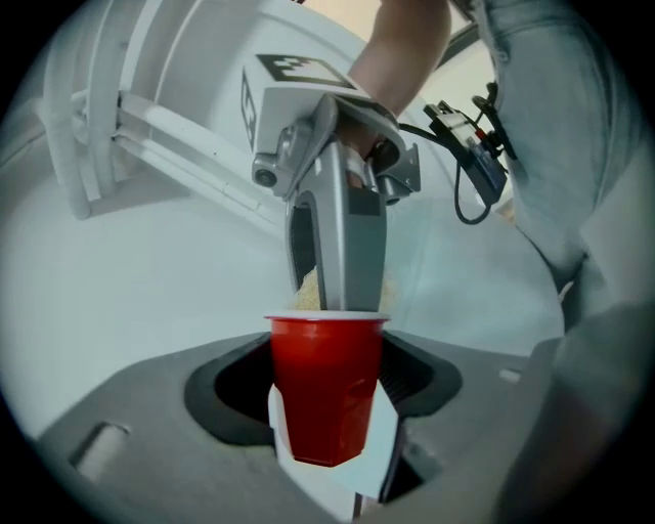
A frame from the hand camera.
pixel (462, 238) depth:
34.7 centimeters
pixel of the red plastic cup:
(321, 394)
lens-to-pixel (315, 189) distance:
7.6 centimeters
